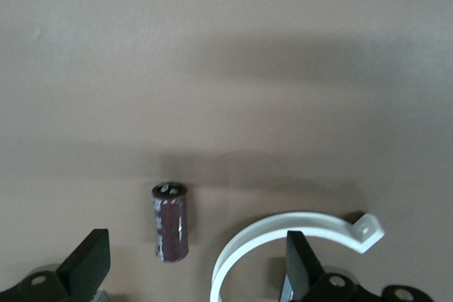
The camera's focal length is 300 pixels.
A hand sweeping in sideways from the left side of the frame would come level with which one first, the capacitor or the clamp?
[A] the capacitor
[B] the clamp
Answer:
[A]
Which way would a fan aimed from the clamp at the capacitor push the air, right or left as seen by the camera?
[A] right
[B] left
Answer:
[B]
